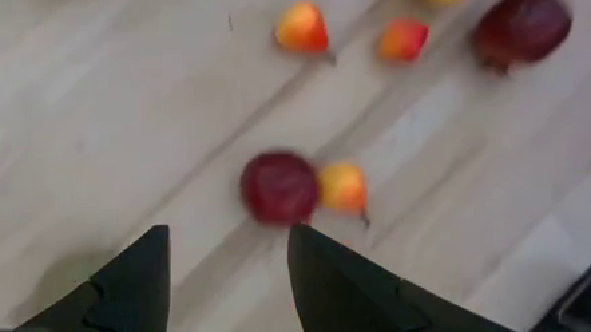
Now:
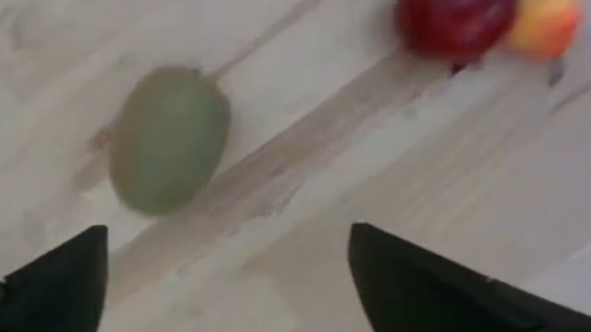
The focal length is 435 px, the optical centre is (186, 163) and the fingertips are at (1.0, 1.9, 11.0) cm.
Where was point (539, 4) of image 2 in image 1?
[337, 179]
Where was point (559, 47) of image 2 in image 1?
[360, 204]
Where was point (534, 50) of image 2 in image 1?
[344, 207]
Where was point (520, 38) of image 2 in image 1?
[332, 200]
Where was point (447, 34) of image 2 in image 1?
[276, 208]
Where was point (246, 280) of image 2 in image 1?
out of view
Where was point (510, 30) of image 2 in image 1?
[321, 197]
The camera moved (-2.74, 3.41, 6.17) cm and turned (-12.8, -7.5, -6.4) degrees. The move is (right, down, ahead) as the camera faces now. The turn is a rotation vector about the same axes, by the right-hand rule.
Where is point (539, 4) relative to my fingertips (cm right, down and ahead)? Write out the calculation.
Match in image 1: (337, 179)
Lens distortion: small
Without the rotation = (337, 179) rotated by (12.8, 7.5, 6.4) degrees = (409, 101)
Parallax in x = 409 − 539 = -130 px
Pixels from centre = 409 − 186 = 223 px
Depth = (focal length × move right − pixels from centre × move ahead) / parallax = (435 × (-2.74) − 223 × 6.17) / (-130) = (-1191.9 − 1375.91) / (-130) = -2567.81 / (-130) = 19.8 cm
Right of the camera ≈ 16.3 cm
Down from the camera ≈ -7.3 cm
From the fingertips = (right, down, depth) − fingertips = (16.3, -7.3, 19.8) − (1.0, 1.9, 11.0) = (15.3, -9.2, 8.8) cm
Between the fingers? no
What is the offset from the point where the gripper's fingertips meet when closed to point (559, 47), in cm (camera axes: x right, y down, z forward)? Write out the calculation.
Match in image 1: (360, 204)
Lens distortion: small
Without the rotation = (360, 204) rotated by (12.8, 7.5, 6.4) degrees = (429, 130)
Parallax in x = 429 − 559 = -130 px
Pixels from centre = 429 − 186 = 243 px
Depth = (focal length × move right − pixels from centre × move ahead) / parallax = (435 × (-2.74) − 243 × 6.17) / (-130) = (-1191.9 − 1499.31) / (-130) = -2691.21 / (-130) = 20.7 cm
Right of the camera ≈ 18.0 cm
Down from the camera ≈ -5.6 cm
From the fingertips = (right, down, depth) − fingertips = (18.0, -5.6, 20.7) − (1.0, 1.9, 11.0) = (17.0, -7.5, 9.7) cm
Between the fingers? no
